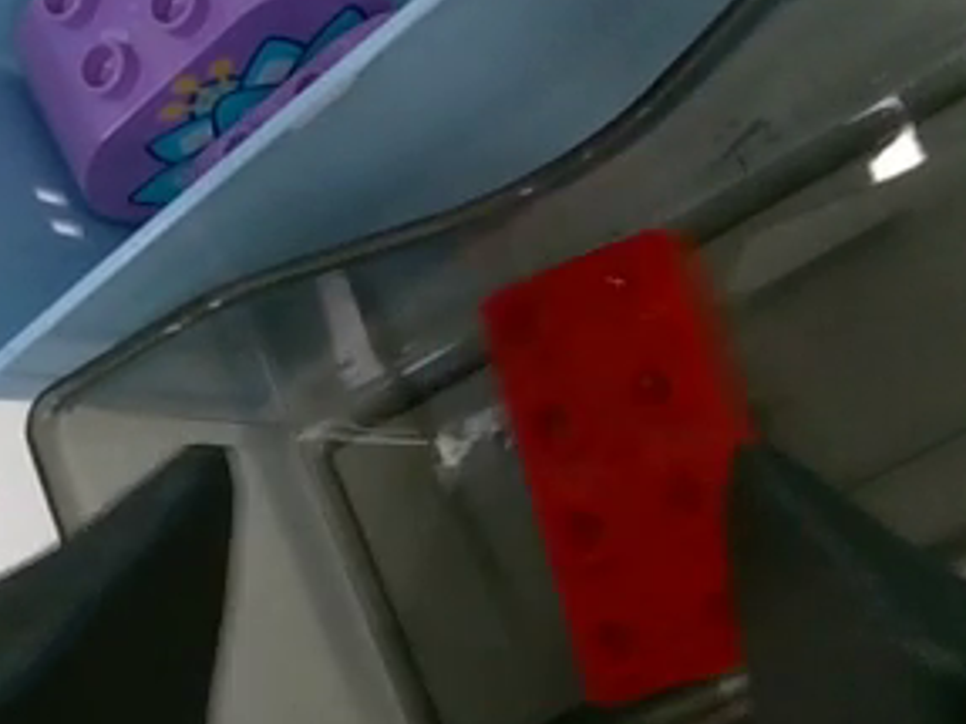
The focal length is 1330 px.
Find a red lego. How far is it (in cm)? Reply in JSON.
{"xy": [631, 422], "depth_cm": 19.2}
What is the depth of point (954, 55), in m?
0.20
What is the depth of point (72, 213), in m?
0.22
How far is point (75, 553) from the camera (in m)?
0.11
